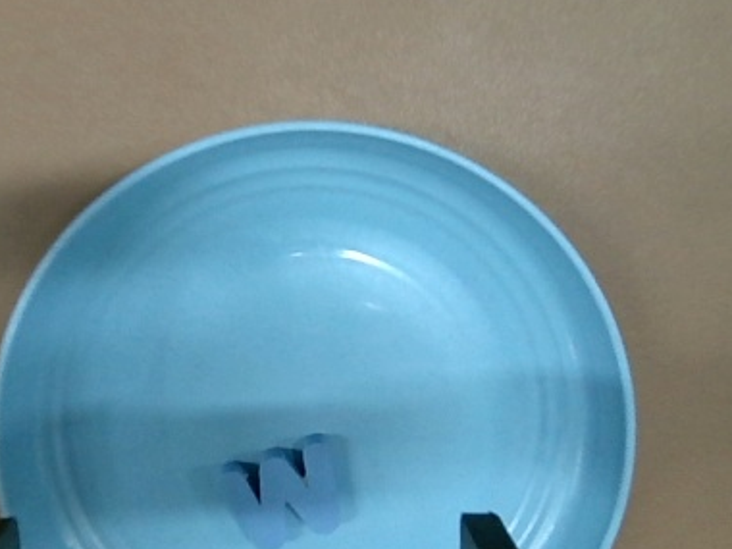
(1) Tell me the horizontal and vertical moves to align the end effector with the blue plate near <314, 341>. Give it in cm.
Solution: 1.9 cm right, 2.2 cm up
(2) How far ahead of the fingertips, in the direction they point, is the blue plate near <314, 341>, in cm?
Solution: 8.2 cm
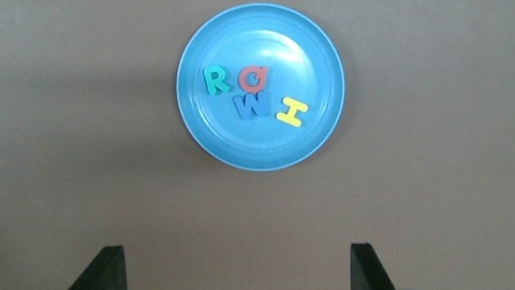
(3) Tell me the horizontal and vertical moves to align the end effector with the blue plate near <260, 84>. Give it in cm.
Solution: 0.7 cm right, 4.1 cm up
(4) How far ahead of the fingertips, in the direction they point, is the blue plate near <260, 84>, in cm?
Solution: 34.3 cm
